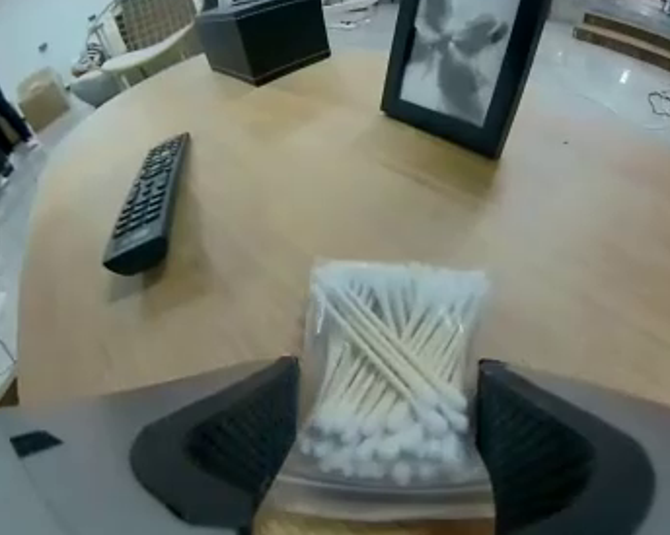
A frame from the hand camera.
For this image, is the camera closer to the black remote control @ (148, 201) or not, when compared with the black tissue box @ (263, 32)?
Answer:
Yes
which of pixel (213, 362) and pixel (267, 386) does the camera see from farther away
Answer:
Pixel (213, 362)
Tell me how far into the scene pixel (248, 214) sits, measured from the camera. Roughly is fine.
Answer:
19 cm
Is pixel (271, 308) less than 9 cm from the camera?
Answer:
No
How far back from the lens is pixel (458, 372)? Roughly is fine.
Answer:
10 cm
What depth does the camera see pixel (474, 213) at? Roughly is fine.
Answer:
15 cm
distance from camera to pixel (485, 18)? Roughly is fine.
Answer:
13 cm
